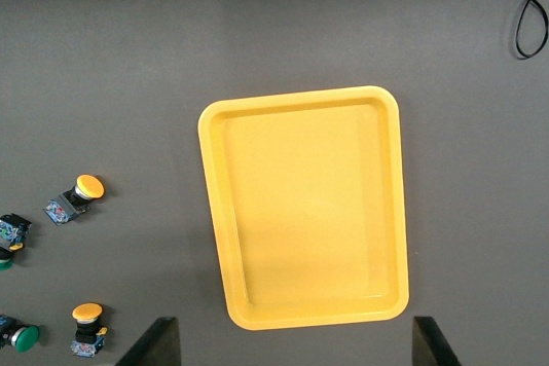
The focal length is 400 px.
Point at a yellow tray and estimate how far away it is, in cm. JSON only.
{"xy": [306, 204], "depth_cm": 57.1}
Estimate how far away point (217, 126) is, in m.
0.539
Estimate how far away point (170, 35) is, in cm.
53.0
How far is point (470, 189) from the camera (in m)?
0.562
